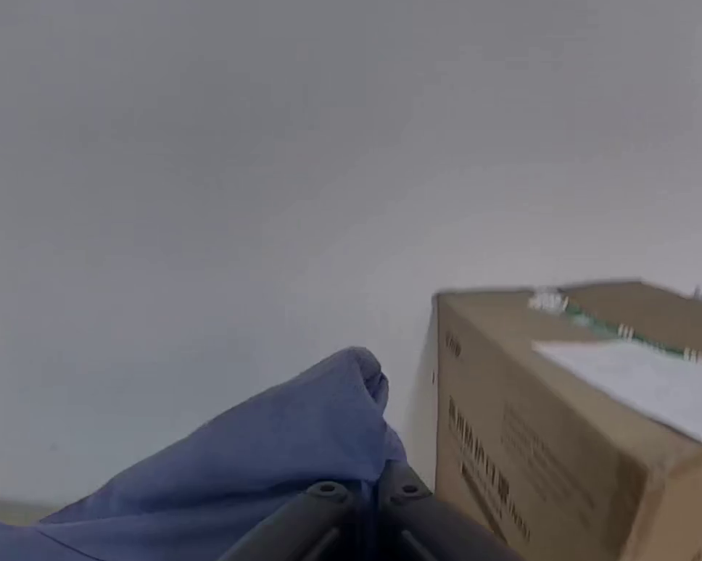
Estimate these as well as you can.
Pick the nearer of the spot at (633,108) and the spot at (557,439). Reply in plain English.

Checking the spot at (633,108) against the spot at (557,439), the one with less depth is the spot at (557,439).

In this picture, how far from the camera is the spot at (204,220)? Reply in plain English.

The spot at (204,220) is at a depth of 775 mm.

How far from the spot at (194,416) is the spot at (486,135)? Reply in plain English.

The distance from the spot at (486,135) to the spot at (194,416) is 877 mm.

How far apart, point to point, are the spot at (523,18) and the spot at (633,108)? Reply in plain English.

Taking depth into account, the spot at (523,18) and the spot at (633,108) are 380 mm apart.

